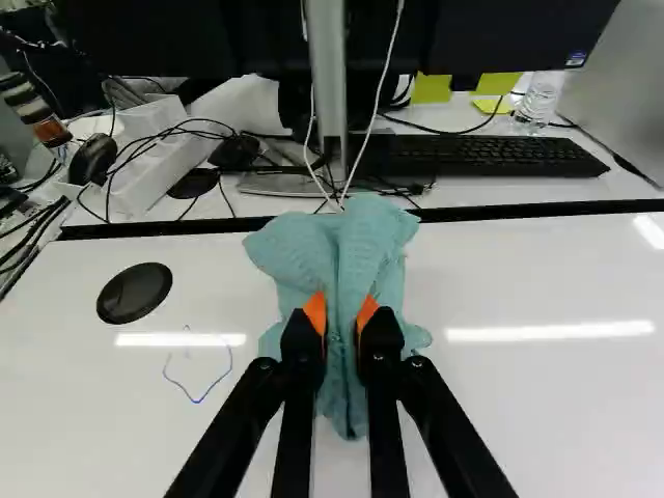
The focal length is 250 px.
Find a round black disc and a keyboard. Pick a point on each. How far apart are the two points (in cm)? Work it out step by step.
Round black disc: at (137, 289), depth ≈ 31.1 cm
Keyboard: at (430, 156), depth ≈ 42.0 cm
Gap in the image plane ≈ 46.1 cm
Depth gap = 42.0 − 31.1 = 10.9 cm
Distance = √(gap in the image plane² + depth gap²) = √(46.1² + 10.9²) = 47.4 cm
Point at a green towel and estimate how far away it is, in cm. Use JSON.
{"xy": [298, 258], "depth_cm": 16.7}
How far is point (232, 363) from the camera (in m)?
0.255
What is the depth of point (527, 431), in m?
0.212
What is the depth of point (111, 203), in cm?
36.7
